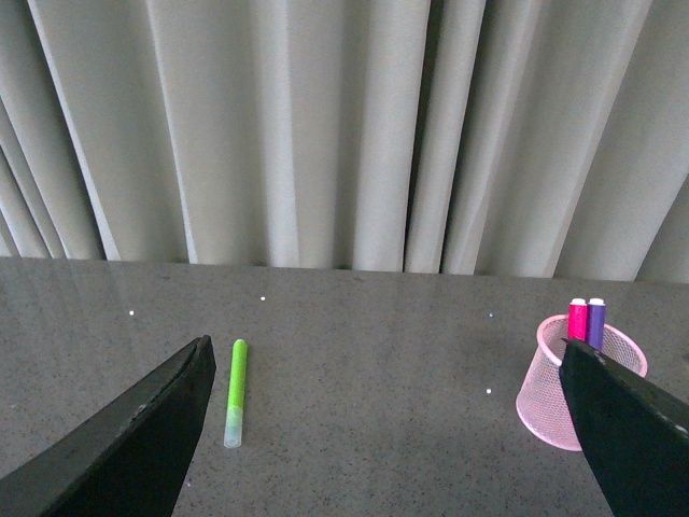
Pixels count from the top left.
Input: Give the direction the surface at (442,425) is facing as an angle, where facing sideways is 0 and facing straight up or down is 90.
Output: Approx. 90°
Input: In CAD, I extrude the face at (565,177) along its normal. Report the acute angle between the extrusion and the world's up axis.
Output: Approx. 86°
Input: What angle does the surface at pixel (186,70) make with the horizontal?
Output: Approx. 85°
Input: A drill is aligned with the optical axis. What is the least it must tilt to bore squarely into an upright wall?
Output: Approx. 30°
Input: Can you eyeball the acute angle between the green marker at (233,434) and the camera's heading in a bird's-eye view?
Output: Approx. 9°
